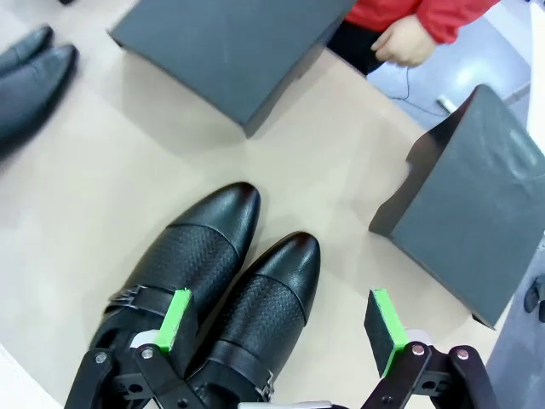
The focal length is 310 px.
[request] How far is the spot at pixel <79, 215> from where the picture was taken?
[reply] About 30.1 cm.
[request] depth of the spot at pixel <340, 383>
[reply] About 31.4 cm.
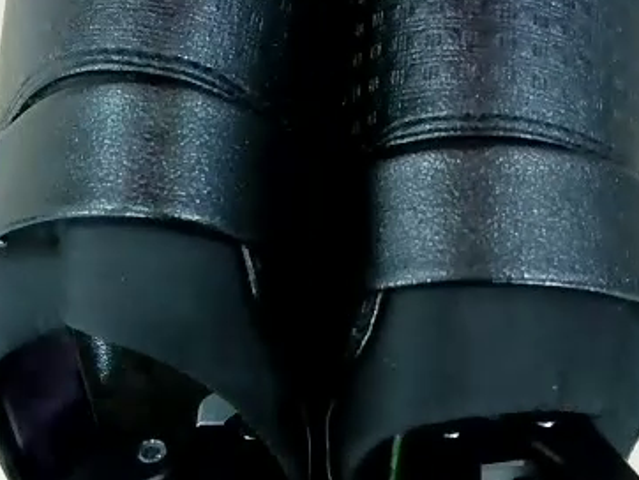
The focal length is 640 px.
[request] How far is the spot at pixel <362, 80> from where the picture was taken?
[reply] About 10.4 cm.
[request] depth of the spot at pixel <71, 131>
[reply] About 9.3 cm.
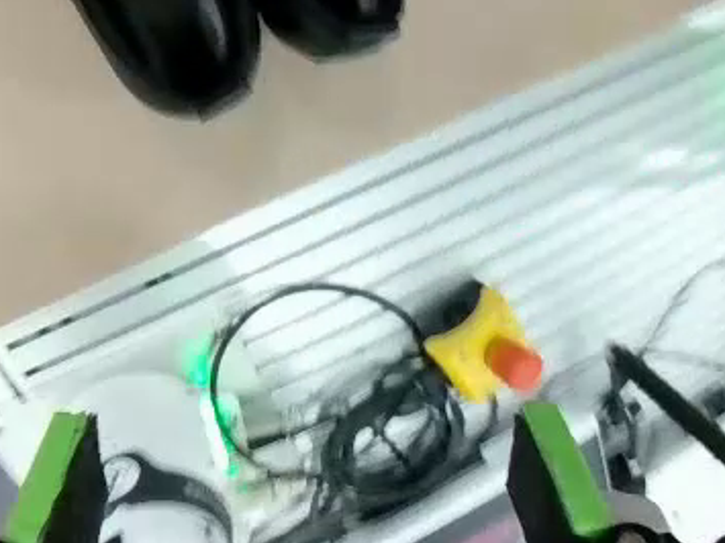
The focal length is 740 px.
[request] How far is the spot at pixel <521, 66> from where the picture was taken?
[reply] About 44.4 cm.
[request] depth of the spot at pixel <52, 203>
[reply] About 38.1 cm.
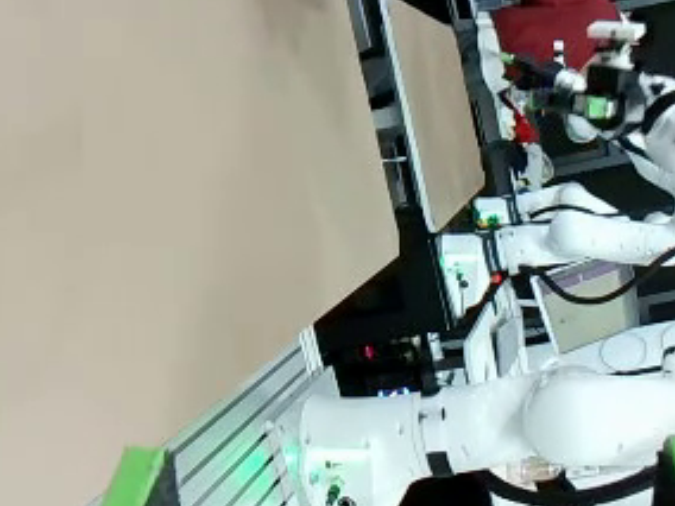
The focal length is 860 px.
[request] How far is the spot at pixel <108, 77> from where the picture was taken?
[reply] About 55.0 cm.
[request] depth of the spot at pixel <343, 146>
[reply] About 104.7 cm.
